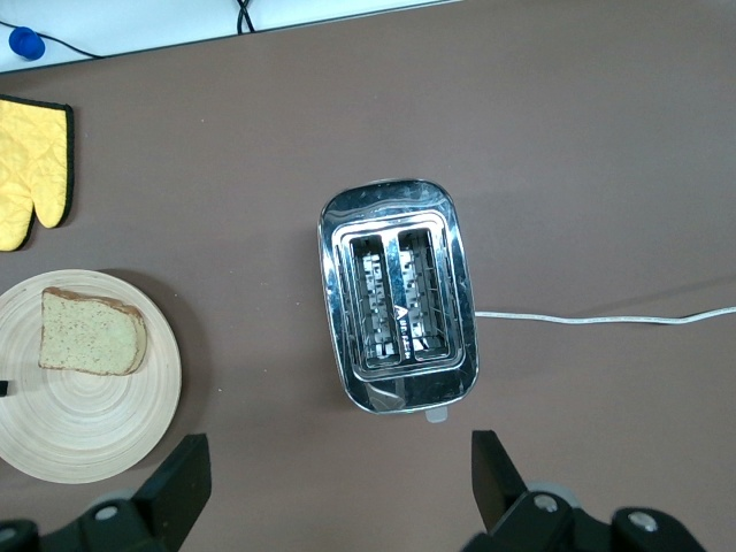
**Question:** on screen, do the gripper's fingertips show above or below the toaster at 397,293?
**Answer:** below

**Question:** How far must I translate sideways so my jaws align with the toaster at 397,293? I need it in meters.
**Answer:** 0.042 meters to the right

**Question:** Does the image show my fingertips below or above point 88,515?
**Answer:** above

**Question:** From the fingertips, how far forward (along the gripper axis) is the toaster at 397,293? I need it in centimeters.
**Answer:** approx. 31.7 centimeters

